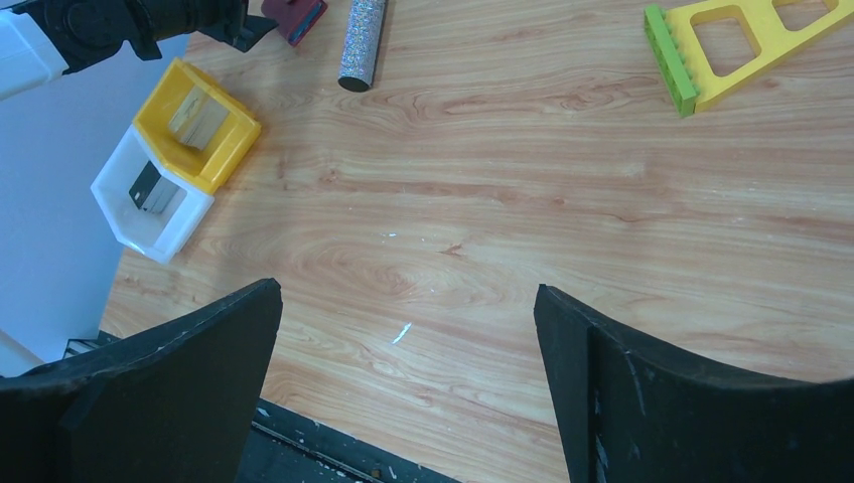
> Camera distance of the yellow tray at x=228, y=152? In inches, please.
22.7
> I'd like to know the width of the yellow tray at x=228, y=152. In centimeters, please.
13.0
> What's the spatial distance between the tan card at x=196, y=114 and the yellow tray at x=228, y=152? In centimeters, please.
11.3
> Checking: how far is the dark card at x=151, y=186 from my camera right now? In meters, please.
0.650
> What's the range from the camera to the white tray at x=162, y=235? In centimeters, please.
59.3
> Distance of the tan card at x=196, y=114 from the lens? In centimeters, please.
63.1
